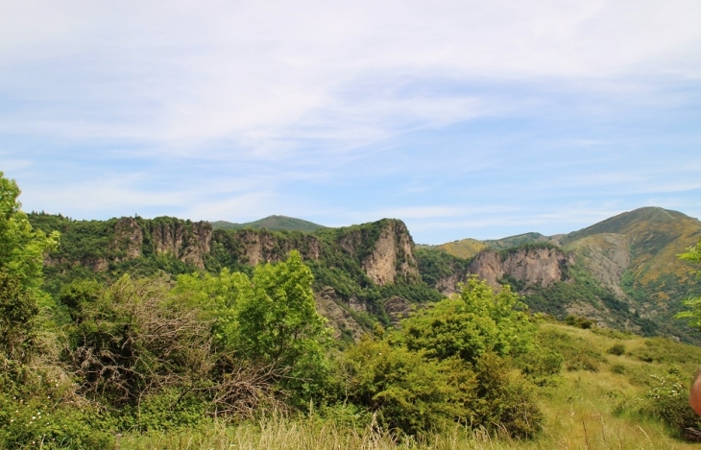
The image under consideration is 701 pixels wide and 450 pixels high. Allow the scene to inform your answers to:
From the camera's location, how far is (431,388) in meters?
14.8

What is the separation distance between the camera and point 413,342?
19719 mm

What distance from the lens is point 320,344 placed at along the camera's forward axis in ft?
60.5

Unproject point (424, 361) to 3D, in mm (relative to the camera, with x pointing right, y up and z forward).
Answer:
(2682, -4915, 17250)

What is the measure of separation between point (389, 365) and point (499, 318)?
40.5 ft

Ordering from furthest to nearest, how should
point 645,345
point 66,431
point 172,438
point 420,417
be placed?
point 645,345 → point 420,417 → point 66,431 → point 172,438

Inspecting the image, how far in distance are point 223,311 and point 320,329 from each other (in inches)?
200

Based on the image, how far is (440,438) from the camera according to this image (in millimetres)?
6566

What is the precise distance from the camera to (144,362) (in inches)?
555

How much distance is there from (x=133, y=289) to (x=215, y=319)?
3623 mm

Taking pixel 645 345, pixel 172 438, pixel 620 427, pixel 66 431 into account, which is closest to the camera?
pixel 620 427

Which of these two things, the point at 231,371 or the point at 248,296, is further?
the point at 248,296

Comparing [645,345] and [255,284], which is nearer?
[255,284]

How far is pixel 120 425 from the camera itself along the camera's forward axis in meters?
12.4

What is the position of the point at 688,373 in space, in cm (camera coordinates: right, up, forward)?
(1857, -819, 2633)

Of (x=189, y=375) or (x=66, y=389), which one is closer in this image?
(x=66, y=389)

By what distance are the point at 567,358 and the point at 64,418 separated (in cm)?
3215

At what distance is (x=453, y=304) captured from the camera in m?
24.1

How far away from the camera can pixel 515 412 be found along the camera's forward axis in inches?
606

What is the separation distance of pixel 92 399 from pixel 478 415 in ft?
37.6

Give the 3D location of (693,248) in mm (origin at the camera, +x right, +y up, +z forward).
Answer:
(8832, -618, 12312)

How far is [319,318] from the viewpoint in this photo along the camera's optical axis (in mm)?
18734

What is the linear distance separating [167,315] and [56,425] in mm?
5297
